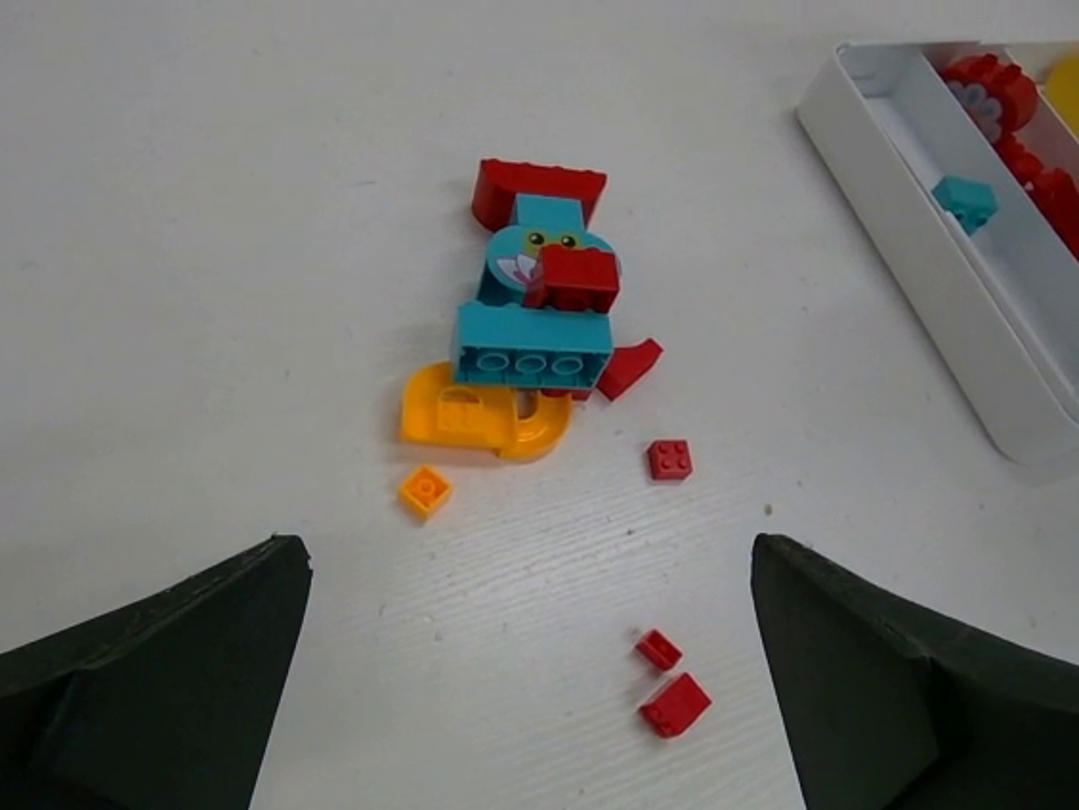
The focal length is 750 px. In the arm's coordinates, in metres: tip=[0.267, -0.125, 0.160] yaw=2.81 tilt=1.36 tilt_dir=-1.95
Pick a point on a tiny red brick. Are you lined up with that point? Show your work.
Tiny red brick: pixel (655, 648)
Spot straight below the gripper: (445, 690)
Offset right in the image ≈ 0.082 m
Offset up in the image ≈ 0.019 m
Image right, in the arm's axes = (cos(yaw), sin(yaw)) = (cos(2.81), sin(2.81)) = (-0.946, 0.326)
Image up, in the arm's axes = (-sin(yaw), cos(yaw)) = (-0.326, -0.946)
Move = offset right × image right + offset up × image up = 0.082 × (-0.946, 0.326) + 0.019 × (-0.326, -0.946) = (-0.084, 0.009) m
Goal = tip + move = (0.267, -0.125) + (-0.084, 0.009) = (0.183, -0.116) m
Length of the move = √((-0.084)² + 0.009²) = 0.084 m
Lined up (within 0.02 m)? 0.084 ≥ 0.02, so no
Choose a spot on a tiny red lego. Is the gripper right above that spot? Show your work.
Tiny red lego: pixel (682, 702)
Spot straight below the gripper: (445, 690)
Offset right in the image ≈ 0.090 m
Offset up in the image ≈ -0.003 m
Image right, in the arm's axes = (cos(yaw), sin(yaw)) = (cos(2.81), sin(2.81)) = (-0.946, 0.326)
Image up, in the arm's axes = (-sin(yaw), cos(yaw)) = (-0.326, -0.946)
Move = offset right × image right + offset up × image up = 0.090 × (-0.946, 0.326) + (-0.003) × (-0.326, -0.946) = (-0.084, 0.032) m
Goal = tip + move = (0.267, -0.125) + (-0.084, 0.032) = (0.183, -0.093) m
Length of the move = √((-0.084)² + 0.032²) = 0.090 m
Lined up (within 0.02 m)? 0.090 ≥ 0.02, so no
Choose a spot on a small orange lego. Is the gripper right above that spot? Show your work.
Small orange lego: pixel (426, 488)
Spot straight below the gripper: (445, 690)
Offset right in the image ≈ -0.014 m
Offset up in the image ≈ 0.077 m
Image right, in the arm's axes = (cos(yaw), sin(yaw)) = (cos(2.81), sin(2.81)) = (-0.946, 0.326)
Image up, in the arm's axes = (-sin(yaw), cos(yaw)) = (-0.326, -0.946)
Move = offset right × image right + offset up × image up = -0.014 × (-0.946, 0.326) + 0.077 × (-0.326, -0.946) = (-0.012, -0.077) m
Goal = tip + move = (0.267, -0.125) + (-0.012, -0.077) = (0.255, -0.202) m
Length of the move = √((-0.012)² + (-0.077)²) = 0.078 m
Lined up (within 0.02 m)? 0.078 ≥ 0.02, so no
